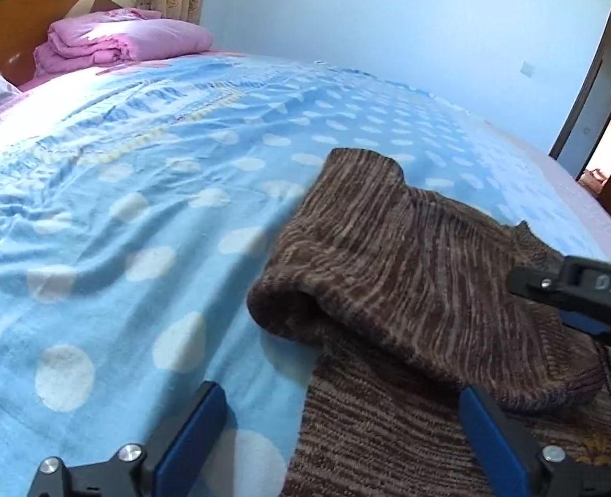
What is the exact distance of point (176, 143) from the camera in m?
0.272

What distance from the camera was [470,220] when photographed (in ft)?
0.725

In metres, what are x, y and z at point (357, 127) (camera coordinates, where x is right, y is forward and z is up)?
(0.068, 0.424, 0.171)

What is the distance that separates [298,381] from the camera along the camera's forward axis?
119 mm

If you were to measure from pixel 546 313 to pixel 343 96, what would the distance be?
54.0 centimetres

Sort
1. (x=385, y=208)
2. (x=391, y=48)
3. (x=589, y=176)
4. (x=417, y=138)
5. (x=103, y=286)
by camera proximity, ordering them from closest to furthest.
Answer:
(x=103, y=286)
(x=385, y=208)
(x=417, y=138)
(x=391, y=48)
(x=589, y=176)

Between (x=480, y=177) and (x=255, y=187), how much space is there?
0.290 metres

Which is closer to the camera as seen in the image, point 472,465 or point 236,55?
point 472,465

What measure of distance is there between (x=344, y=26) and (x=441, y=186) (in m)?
2.015

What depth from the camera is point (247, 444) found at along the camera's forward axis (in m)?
0.095

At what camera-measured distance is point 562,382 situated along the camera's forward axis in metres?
0.115

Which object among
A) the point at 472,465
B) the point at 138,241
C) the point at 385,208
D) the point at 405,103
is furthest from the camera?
the point at 405,103

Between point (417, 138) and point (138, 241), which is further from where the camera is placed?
point (417, 138)

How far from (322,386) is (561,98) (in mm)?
2530

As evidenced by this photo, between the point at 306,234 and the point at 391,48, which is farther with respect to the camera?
the point at 391,48

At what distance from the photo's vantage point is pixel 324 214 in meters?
0.178

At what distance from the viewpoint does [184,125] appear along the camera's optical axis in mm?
312

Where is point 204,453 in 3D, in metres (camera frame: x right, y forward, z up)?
(-0.035, 0.084, -0.064)

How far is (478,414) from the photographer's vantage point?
0.083m

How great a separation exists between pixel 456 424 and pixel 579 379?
90 millimetres

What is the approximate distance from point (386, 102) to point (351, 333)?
657 mm

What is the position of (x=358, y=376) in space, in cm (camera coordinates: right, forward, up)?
(2.0, 11.5, -4.9)

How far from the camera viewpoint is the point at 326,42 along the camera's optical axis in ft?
5.984
